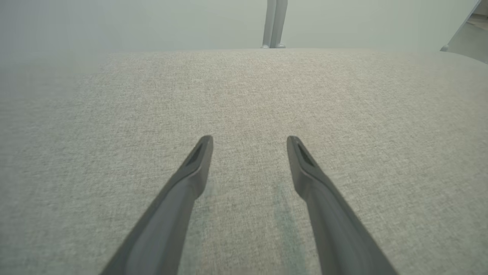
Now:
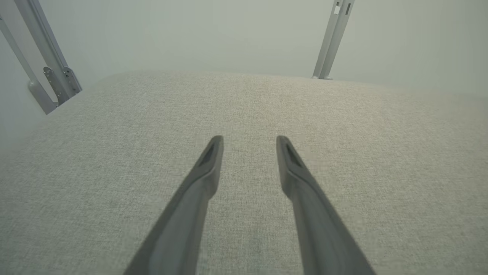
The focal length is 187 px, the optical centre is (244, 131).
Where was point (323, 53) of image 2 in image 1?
[270, 15]
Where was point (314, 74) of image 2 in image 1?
[264, 42]
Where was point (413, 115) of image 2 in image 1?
[386, 86]
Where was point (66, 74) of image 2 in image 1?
out of view
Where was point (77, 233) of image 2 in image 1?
out of view
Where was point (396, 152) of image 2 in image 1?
[381, 155]
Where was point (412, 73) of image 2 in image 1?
[366, 31]
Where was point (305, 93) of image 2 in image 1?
[245, 72]
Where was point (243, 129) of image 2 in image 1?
[132, 161]
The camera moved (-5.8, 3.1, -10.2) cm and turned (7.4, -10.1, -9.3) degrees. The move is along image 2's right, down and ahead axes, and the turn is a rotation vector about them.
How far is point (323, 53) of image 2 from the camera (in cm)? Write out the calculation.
Same point in image 1: (270, 15)
Lens distortion: small
Without the rotation = (270, 15) rotated by (-7.4, 10.1, 9.3) degrees = (318, 50)
Disparity in x = 318 − 323 = -5 px, too small to triangulate
Depth ≈ 65.9 cm
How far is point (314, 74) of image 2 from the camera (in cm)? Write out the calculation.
Same point in image 1: (264, 42)
Lens distortion: small
Without the rotation = (264, 42) rotated by (-7.4, 10.1, 9.3) degrees = (309, 74)
Disparity in x = 309 − 314 = -5 px, too small to triangulate
Depth ≈ 71.3 cm
